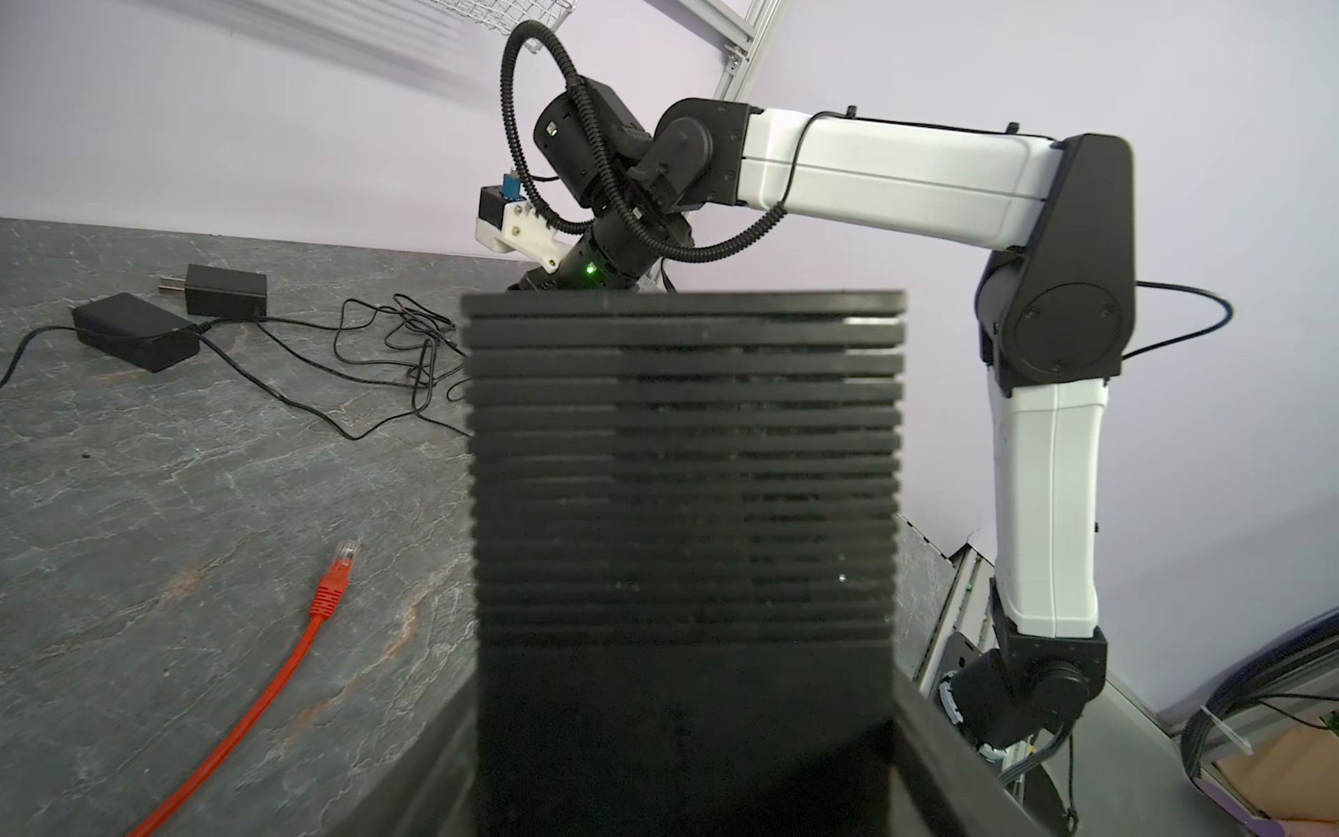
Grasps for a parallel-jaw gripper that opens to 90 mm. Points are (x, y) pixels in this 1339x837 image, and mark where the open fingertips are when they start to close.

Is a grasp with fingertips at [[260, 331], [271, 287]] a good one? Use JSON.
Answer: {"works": true}

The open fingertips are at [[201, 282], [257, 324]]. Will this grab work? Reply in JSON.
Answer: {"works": true}

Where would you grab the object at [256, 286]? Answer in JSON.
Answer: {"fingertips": [[158, 297], [290, 311]]}

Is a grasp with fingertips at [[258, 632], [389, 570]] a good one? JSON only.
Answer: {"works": true}

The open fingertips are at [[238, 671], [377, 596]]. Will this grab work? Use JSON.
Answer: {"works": false, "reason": "slips"}

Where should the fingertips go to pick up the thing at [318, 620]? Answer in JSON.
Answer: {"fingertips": [[288, 606], [355, 618]]}

